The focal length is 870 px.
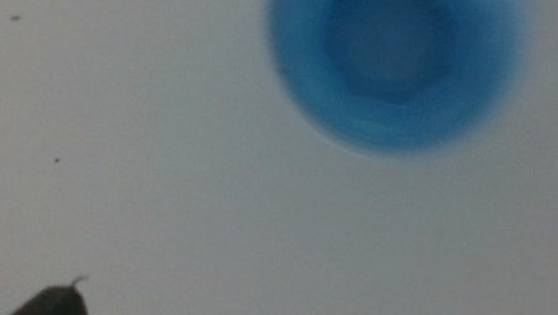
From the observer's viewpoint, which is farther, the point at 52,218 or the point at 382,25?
the point at 52,218

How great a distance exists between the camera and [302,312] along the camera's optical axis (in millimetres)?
312

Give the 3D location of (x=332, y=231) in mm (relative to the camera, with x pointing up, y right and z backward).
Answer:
(-26, 19, -309)

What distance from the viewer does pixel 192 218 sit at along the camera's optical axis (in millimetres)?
313

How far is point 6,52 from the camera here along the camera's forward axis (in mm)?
316

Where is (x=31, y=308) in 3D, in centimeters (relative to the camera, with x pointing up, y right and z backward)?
(-1.9, -3.0, -11.1)

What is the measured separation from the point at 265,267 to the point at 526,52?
12.0 cm

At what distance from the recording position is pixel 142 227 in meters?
0.32

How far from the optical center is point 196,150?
1.021 feet

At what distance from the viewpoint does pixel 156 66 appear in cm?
31.0

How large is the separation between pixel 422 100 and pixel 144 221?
0.11 m

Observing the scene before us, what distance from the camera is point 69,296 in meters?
0.12

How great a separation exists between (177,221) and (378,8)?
104 mm

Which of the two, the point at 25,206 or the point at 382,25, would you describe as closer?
the point at 382,25

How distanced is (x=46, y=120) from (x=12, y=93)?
0.02 meters

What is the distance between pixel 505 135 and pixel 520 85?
0.060 ft

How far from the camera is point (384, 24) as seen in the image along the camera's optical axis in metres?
0.30

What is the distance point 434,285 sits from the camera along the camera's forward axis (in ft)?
1.01

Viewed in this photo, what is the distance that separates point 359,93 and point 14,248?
136 mm

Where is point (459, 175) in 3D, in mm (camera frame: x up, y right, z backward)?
(-7, 64, -304)
